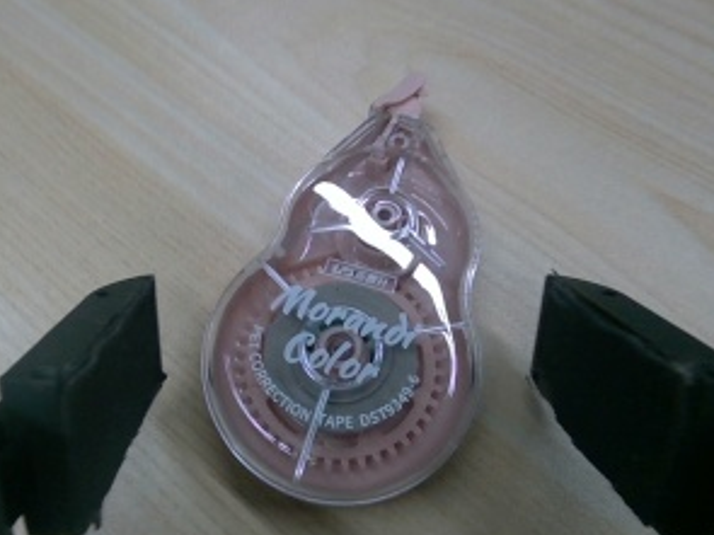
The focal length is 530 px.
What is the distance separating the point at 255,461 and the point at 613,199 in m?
0.100

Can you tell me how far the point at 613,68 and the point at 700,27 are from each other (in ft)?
0.096

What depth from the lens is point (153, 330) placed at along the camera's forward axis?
0.274ft

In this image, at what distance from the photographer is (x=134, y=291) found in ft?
0.261

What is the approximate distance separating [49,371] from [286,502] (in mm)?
58

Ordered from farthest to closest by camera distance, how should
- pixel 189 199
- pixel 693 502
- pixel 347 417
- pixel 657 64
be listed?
pixel 657 64 > pixel 189 199 > pixel 347 417 > pixel 693 502

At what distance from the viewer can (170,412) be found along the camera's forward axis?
10.4 centimetres

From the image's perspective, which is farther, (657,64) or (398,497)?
(657,64)

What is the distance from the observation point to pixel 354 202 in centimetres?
10.7

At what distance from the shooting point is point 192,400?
10.6 cm

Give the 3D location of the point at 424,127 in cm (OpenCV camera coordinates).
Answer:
(1.5, -3.2, 12.1)

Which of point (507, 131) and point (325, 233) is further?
point (507, 131)

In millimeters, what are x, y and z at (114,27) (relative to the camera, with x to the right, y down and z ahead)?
(-67, -67, 140)

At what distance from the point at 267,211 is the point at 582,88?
87mm

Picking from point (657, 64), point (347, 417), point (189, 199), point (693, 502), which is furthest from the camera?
point (657, 64)

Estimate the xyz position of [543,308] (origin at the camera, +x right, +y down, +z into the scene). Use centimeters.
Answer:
(3.1, 0.7, 9.1)

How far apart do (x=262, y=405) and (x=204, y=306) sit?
0.031m

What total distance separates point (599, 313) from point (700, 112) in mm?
91

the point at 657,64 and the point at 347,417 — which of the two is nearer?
the point at 347,417

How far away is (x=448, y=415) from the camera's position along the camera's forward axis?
99 millimetres

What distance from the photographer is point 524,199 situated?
0.128m

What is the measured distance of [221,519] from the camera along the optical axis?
0.098m

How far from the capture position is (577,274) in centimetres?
12.2
